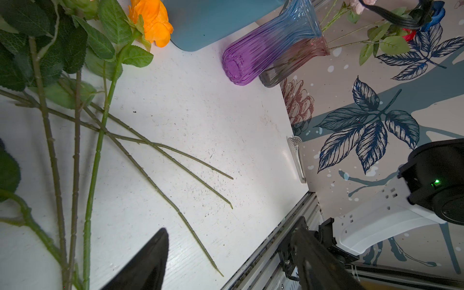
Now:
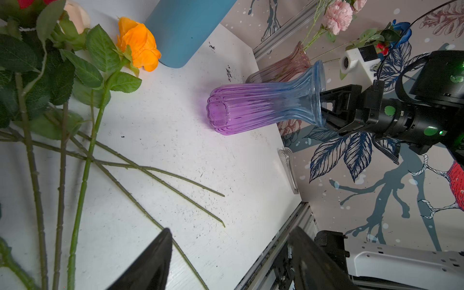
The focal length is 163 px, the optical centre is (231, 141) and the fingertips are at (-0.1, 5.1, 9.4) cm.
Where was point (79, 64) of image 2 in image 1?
[91, 33]
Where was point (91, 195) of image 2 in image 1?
[104, 167]
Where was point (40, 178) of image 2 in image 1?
[56, 145]
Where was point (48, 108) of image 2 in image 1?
[62, 77]
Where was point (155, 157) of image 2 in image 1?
[166, 135]
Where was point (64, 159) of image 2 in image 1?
[78, 129]
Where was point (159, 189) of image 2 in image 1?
[169, 166]
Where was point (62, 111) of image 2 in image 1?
[75, 81]
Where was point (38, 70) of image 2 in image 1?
[50, 35]
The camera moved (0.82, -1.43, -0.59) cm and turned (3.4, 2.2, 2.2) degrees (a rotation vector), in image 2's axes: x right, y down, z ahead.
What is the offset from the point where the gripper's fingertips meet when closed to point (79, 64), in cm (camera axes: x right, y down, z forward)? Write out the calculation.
Match in image 1: (91, 33)
Lens distortion: small, but non-square pixels can throw off triangulation
Estimated depth ≈ 20.9 cm
Right of the camera ≈ -19.5 cm
Down from the camera ≈ -9.2 cm
From the fingertips = (right, down, depth) − fingertips = (-19.5, -9.2, 20.9) − (-0.1, 5.1, 9.4) = (-19.4, -14.3, 11.5) cm
If I closed now, would that point be between the fingertips? no
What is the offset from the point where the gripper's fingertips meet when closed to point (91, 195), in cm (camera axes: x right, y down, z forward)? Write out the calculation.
Match in image 1: (104, 167)
Lens distortion: small, but non-square pixels can throw off triangulation
Estimated depth ≈ 19.5 cm
Right of the camera ≈ -16.8 cm
Down from the camera ≈ 6.1 cm
From the fingertips = (right, down, depth) − fingertips = (-16.8, 6.1, 19.5) − (-0.1, 5.1, 9.4) = (-16.7, 1.0, 10.1) cm
If I closed now, would that point be between the fingertips? no
